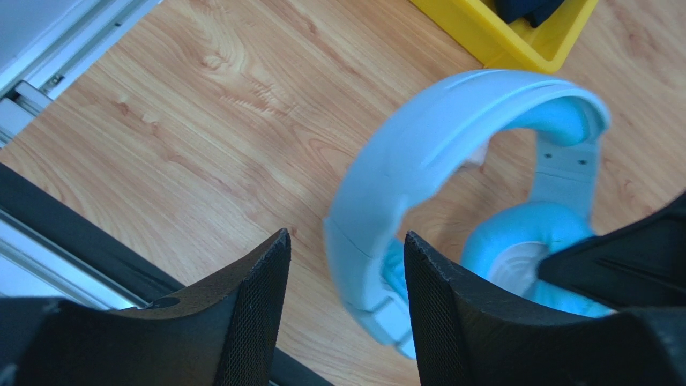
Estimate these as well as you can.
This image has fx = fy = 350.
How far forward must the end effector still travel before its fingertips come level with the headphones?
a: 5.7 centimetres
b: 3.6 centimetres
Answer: a
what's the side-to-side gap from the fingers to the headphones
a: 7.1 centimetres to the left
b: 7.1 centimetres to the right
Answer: b
